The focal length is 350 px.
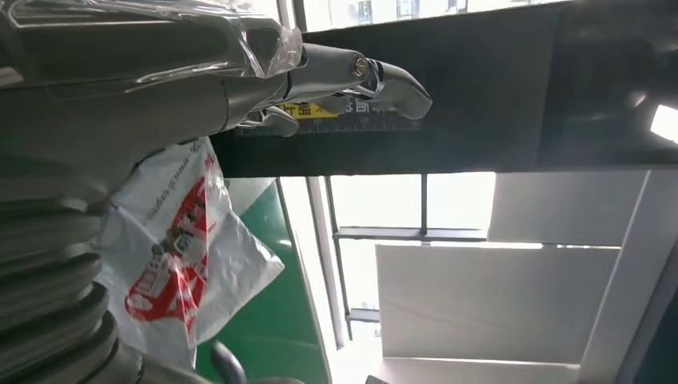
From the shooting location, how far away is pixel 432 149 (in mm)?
340

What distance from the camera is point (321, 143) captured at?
364 mm

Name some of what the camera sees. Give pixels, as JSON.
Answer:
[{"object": "package", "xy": [181, 248]}]

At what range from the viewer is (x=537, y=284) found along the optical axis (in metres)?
2.252

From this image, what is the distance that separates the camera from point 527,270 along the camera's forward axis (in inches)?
88.04

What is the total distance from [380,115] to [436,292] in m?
2.266

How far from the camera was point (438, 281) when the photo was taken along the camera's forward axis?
235.8cm

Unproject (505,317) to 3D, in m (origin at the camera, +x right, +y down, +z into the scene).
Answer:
(1.129, 0.837, 2.347)

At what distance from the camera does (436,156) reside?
34.3cm

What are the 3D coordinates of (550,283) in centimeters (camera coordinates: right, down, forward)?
(137.2, 57.9, 223.9)

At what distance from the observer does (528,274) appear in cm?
224.4

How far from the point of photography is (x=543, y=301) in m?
2.278
